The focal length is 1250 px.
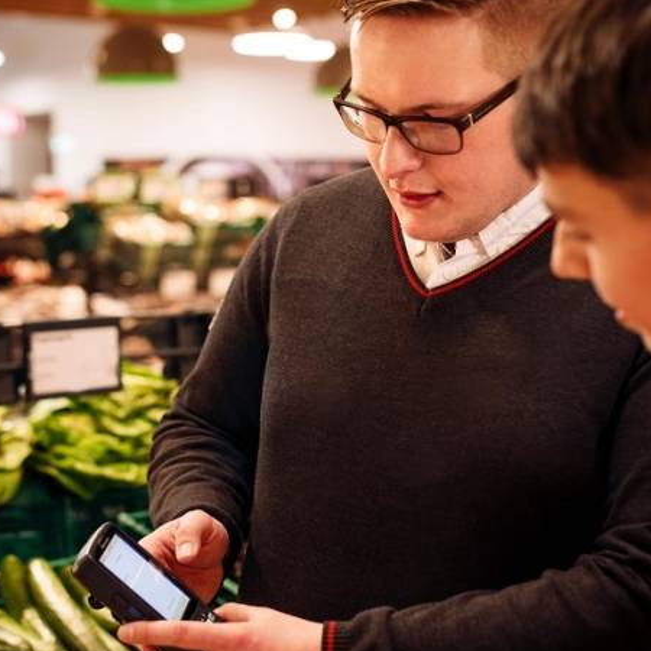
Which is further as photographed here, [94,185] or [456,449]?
[94,185]

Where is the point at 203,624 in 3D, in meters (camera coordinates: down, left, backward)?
(0.30, 0.12, -1.25)

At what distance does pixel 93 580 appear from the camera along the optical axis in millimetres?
1395

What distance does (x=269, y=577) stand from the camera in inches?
62.0

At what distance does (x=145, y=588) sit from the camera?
1413 mm

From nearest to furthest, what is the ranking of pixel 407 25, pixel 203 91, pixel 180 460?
pixel 407 25
pixel 180 460
pixel 203 91

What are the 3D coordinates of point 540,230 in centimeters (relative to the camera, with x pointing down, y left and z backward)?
(-11, -24, -144)

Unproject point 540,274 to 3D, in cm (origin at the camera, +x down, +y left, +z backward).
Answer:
(-6, -24, -142)

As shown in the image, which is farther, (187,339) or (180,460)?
(187,339)

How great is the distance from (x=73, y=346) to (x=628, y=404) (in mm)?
1765

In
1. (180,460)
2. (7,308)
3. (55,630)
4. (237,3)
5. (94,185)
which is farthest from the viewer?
(94,185)

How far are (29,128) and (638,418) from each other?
18.1m

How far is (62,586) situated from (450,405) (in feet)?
4.87

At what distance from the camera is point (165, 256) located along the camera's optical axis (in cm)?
837

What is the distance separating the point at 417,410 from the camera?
4.69ft

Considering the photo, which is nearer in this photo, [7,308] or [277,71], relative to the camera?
[7,308]

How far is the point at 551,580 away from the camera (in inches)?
50.2

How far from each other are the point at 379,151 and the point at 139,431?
1.73 m

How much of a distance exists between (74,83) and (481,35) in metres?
16.8

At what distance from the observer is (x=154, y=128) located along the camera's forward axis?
17120 millimetres

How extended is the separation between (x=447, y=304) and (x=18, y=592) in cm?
152

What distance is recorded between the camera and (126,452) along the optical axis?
9.78 ft

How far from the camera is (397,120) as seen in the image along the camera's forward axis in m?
1.38
